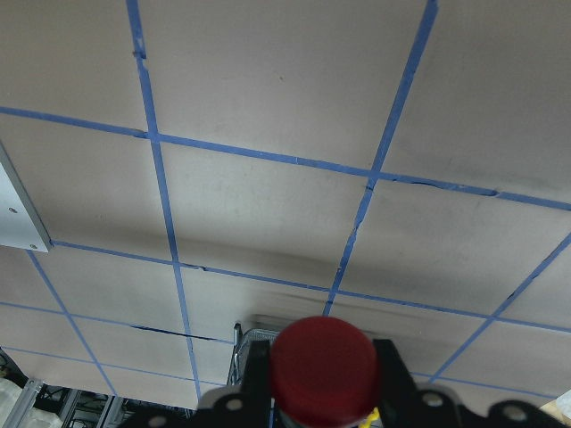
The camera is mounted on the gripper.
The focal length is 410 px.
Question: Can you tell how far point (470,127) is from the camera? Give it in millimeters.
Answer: Its depth is about 381 millimeters.

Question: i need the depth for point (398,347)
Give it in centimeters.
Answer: Maybe 71.4 centimeters.

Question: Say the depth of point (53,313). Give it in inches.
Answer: I'd estimate 31.0 inches.

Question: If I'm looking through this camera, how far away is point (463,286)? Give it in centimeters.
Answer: Maybe 56.1 centimeters.

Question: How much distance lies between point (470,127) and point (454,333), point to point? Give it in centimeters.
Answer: Close to 39.3 centimeters.

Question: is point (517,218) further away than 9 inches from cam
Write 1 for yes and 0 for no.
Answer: 1

